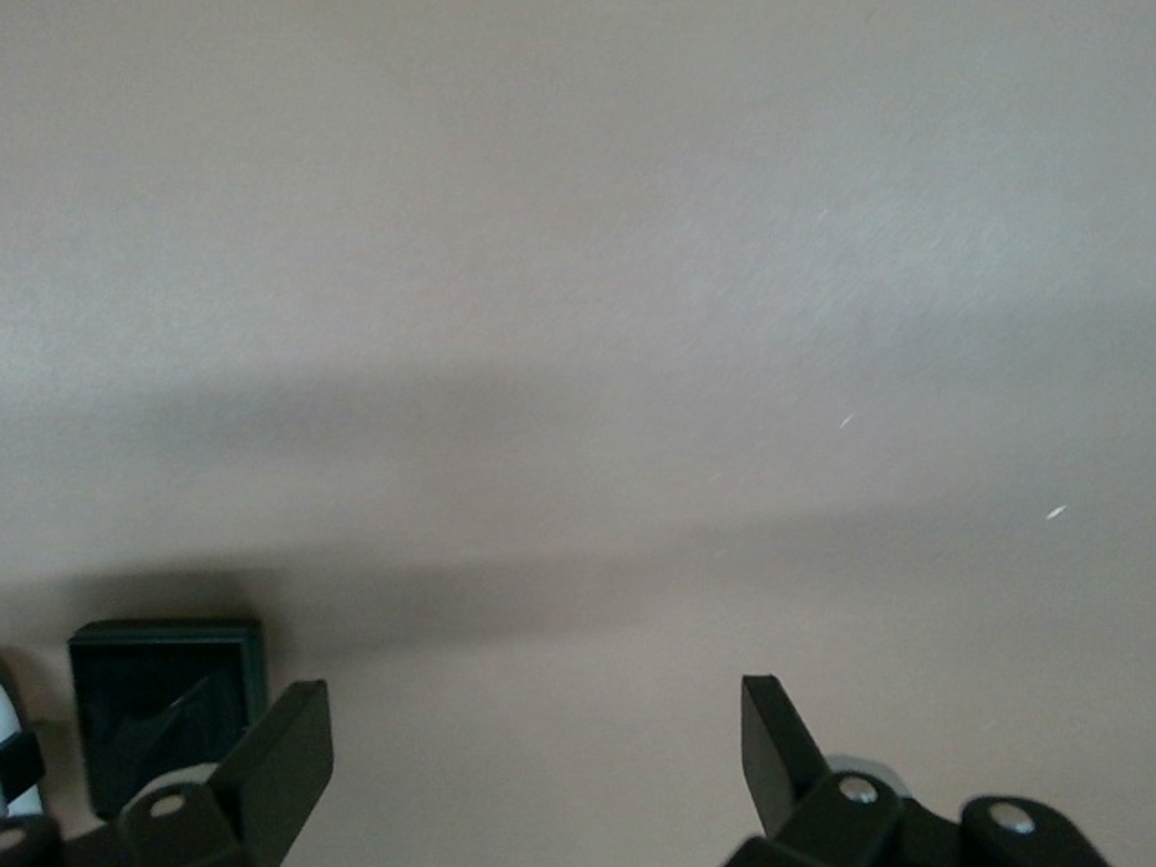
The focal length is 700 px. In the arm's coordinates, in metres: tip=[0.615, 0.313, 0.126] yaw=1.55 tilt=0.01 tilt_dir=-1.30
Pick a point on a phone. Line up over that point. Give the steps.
Phone: pixel (168, 694)
Going straight down, the gripper lands at: (557, 544)
Gap right in the picture ≈ -0.158 m
Gap up in the picture ≈ -0.056 m
Picture right, in the arm's axes = (cos(yaw), sin(yaw)) = (cos(1.55), sin(1.55)) = (0.021, 1.000)
Picture up, in the arm's axes = (-sin(yaw), cos(yaw)) = (-1.000, 0.021)
Move = gap right × picture right + gap up × picture up = -0.158 × (0.021, 1.000) + (-0.056) × (-1.000, 0.021) = (0.053, -0.159) m
New position = tip + move = (0.615, 0.313) + (0.053, -0.159) = (0.668, 0.154) m
Length of the move = √(0.053² + (-0.159)²) = 0.168 m
Lined up before the move (within 0.02 m)? 0.168 ≥ 0.02, so no
